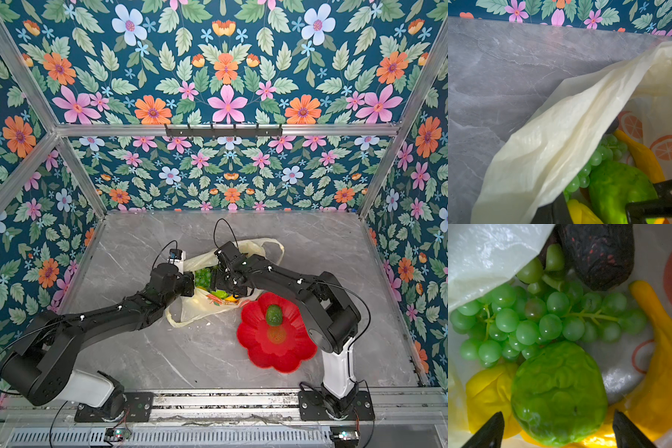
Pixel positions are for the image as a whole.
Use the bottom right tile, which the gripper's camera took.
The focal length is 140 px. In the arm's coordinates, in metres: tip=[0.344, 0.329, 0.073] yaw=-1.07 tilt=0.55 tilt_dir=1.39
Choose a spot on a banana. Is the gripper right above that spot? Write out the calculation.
Banana: at (668, 370)
Going straight down, the gripper lands at: (555, 419)
Error right in the picture ≈ 0.066 m
Error up in the picture ≈ 0.031 m
Picture right, in the arm's axes = (cos(yaw), sin(yaw)) = (cos(-1.07), sin(-1.07)) = (0.480, -0.877)
Picture up, in the arm's axes = (-sin(yaw), cos(yaw)) = (0.877, 0.480)
Move = error right × picture right + error up × picture up = 0.066 × (0.480, -0.877) + 0.031 × (0.877, 0.480) = (0.059, -0.043) m
New position = tip + move = (0.344, 0.329) + (0.059, -0.043) = (0.403, 0.286) m
Distance to move = √(0.059² + (-0.043)²) = 0.073 m
Lined up (within 0.02 m)? 0.073 ≥ 0.02, so no
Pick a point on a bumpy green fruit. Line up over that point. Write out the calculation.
Bumpy green fruit: at (559, 393)
Going straight down, the gripper lands at: (555, 419)
Error right in the picture ≈ 0.005 m
Error up in the picture ≈ 0.020 m
Picture right, in the arm's axes = (cos(yaw), sin(yaw)) = (cos(-1.07), sin(-1.07)) = (0.480, -0.877)
Picture up, in the arm's axes = (-sin(yaw), cos(yaw)) = (0.877, 0.480)
Move = error right × picture right + error up × picture up = 0.005 × (0.480, -0.877) + 0.020 × (0.877, 0.480) = (0.020, 0.005) m
New position = tip + move = (0.344, 0.329) + (0.020, 0.005) = (0.364, 0.334) m
Distance to move = √(0.020² + 0.005²) = 0.021 m
Lined up before the move (within 0.02 m)? 0.021 ≥ 0.02, so no
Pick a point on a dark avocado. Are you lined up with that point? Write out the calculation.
Dark avocado: at (597, 251)
Going straight down, the gripper lands at: (555, 419)
Error right in the picture ≈ 0.022 m
Error up in the picture ≈ 0.099 m
Picture right, in the arm's axes = (cos(yaw), sin(yaw)) = (cos(-1.07), sin(-1.07)) = (0.480, -0.877)
Picture up, in the arm's axes = (-sin(yaw), cos(yaw)) = (0.877, 0.480)
Move = error right × picture right + error up × picture up = 0.022 × (0.480, -0.877) + 0.099 × (0.877, 0.480) = (0.097, 0.028) m
New position = tip + move = (0.344, 0.329) + (0.097, 0.028) = (0.441, 0.357) m
Distance to move = √(0.097² + 0.028²) = 0.101 m
Lined up (within 0.02 m)? 0.101 ≥ 0.02, so no
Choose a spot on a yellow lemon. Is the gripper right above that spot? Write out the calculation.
Yellow lemon: at (489, 391)
Going straight down, the gripper lands at: (555, 419)
Error right in the picture ≈ -0.065 m
Error up in the picture ≈ 0.004 m
Picture right, in the arm's axes = (cos(yaw), sin(yaw)) = (cos(-1.07), sin(-1.07)) = (0.480, -0.877)
Picture up, in the arm's axes = (-sin(yaw), cos(yaw)) = (0.877, 0.480)
Move = error right × picture right + error up × picture up = -0.065 × (0.480, -0.877) + 0.004 × (0.877, 0.480) = (-0.028, 0.059) m
New position = tip + move = (0.344, 0.329) + (-0.028, 0.059) = (0.316, 0.388) m
Distance to move = √((-0.028)² + 0.059²) = 0.065 m
Lined up (within 0.02 m)? 0.065 ≥ 0.02, so no
